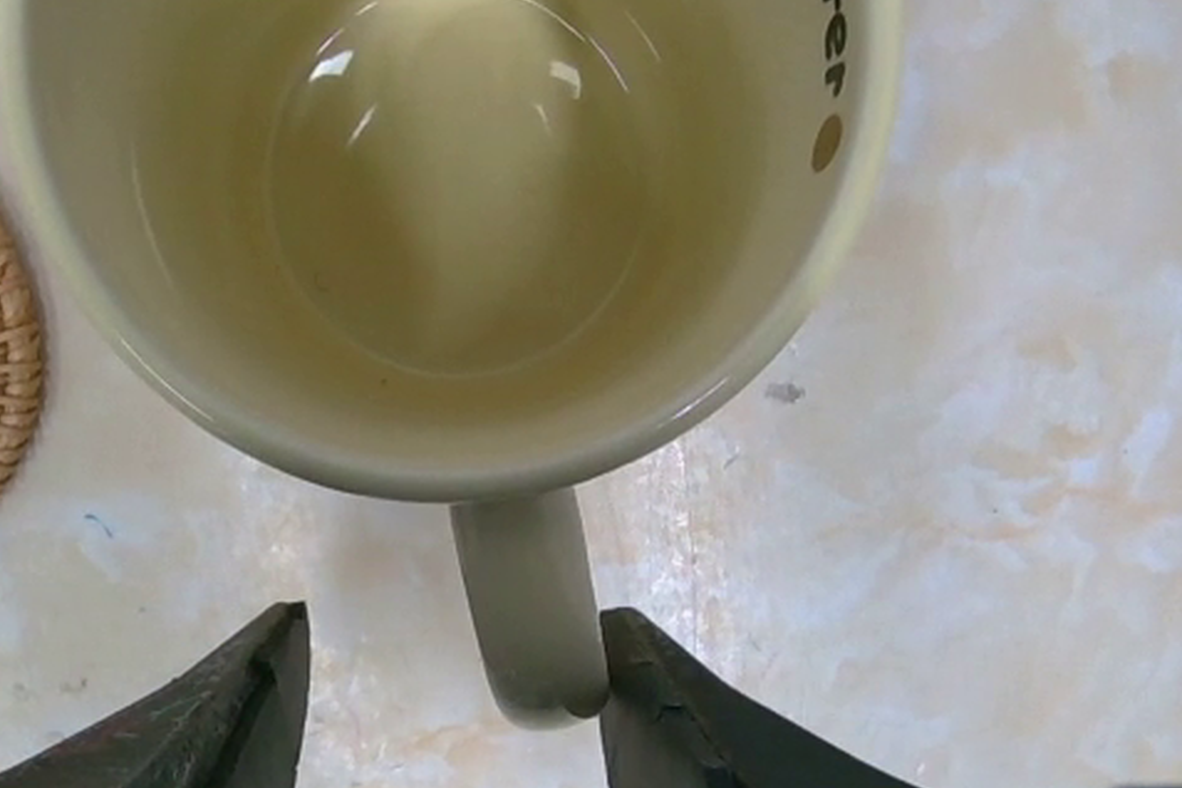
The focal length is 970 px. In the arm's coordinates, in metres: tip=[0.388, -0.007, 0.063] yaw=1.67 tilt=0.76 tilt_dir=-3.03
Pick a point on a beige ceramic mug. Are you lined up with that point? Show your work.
Beige ceramic mug: pixel (447, 187)
Spot straight below the gripper: (458, 566)
Offset right in the image ≈ -0.002 m
Offset up in the image ≈ 0.070 m
Image right, in the arm's axes = (cos(yaw), sin(yaw)) = (cos(1.67), sin(1.67)) = (-0.099, 0.995)
Image up, in the arm's axes = (-sin(yaw), cos(yaw)) = (-0.995, -0.099)
Move = offset right * image right + offset up * image up = -0.002 * (-0.099, 0.995) + 0.070 * (-0.995, -0.099) = (-0.069, -0.009) m
New position = tip + move = (0.388, -0.007) + (-0.069, -0.009) = (0.319, -0.016) m
Distance to move = sqrt((-0.069)^2 + (-0.009)^2) = 0.070 m
Lined up (within 0.02 m)? 0.070 >= 0.02, so no
